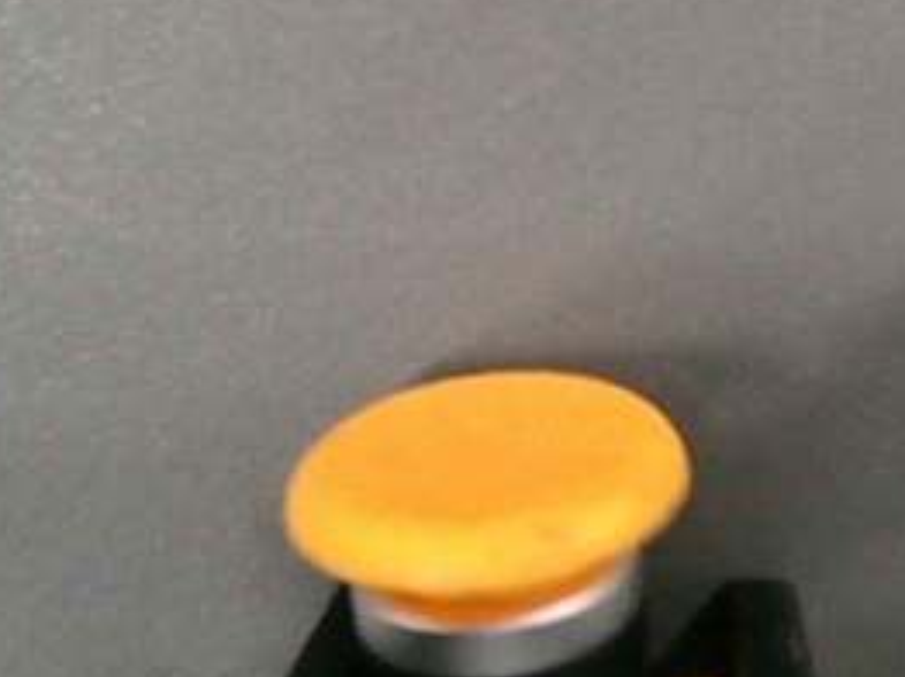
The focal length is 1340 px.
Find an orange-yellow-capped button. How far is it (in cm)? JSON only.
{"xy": [471, 499], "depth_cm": 12.8}
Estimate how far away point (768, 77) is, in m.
0.145
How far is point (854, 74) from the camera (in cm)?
14.5
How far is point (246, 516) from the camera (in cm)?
15.5
